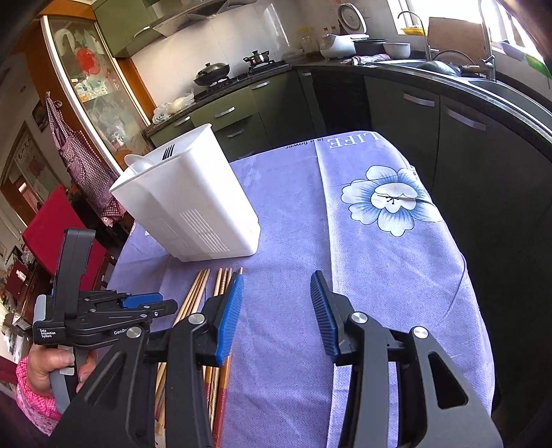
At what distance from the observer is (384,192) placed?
10.35 inches

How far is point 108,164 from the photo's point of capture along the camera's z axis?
35.11 inches

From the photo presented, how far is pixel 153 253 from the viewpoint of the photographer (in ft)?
1.146

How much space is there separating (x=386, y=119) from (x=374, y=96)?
0.107 meters

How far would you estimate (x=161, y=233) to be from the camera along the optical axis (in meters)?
0.247

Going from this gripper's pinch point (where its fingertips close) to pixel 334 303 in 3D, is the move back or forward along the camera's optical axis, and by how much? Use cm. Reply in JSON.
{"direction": "back", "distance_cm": 3.9}

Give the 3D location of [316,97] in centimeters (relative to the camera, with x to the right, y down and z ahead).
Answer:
(28.5, -88.6, 123.4)

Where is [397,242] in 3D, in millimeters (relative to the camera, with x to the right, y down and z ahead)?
(138, 17, 209)

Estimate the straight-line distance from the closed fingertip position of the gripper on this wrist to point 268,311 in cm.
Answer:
9.6

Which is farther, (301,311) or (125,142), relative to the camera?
(125,142)

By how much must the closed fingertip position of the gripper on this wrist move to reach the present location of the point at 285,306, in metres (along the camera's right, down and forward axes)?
(0.010, 0.045, 0.079)

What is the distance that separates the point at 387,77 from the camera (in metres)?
0.514

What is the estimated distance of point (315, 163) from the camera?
0.360 meters

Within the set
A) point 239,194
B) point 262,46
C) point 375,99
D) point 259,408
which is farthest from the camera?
point 262,46

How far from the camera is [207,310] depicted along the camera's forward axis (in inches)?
3.50

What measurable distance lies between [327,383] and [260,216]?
0.238m

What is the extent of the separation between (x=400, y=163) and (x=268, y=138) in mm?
1522

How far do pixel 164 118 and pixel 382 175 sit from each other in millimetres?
1842

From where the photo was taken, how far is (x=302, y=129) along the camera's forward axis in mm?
1651

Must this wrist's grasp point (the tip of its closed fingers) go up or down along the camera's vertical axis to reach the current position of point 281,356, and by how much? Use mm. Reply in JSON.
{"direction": "down", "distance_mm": 84}

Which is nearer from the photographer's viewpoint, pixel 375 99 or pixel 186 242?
pixel 186 242

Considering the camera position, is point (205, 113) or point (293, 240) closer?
point (293, 240)

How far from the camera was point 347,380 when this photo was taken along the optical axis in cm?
13.7

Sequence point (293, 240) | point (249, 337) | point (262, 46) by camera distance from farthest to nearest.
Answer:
point (262, 46)
point (293, 240)
point (249, 337)

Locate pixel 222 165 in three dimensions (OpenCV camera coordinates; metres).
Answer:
(-0.053, -0.062, 0.203)

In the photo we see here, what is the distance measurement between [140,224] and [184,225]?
0.070 meters

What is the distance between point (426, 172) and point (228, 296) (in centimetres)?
77.8
